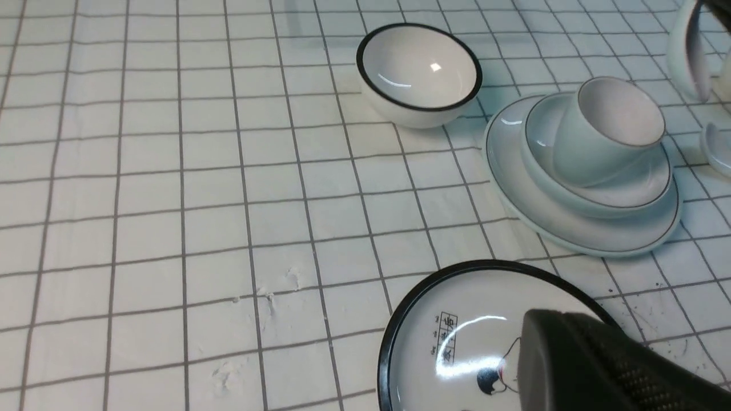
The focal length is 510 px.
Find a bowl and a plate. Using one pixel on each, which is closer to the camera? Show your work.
Bowl: pixel (420, 70), depth ≈ 49.3 cm
Plate: pixel (618, 237), depth ≈ 43.3 cm
Comparison: 43.3 < 49.3
Answer: plate
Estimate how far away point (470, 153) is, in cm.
47.9
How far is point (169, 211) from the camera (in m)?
0.400
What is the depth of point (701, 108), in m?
0.566
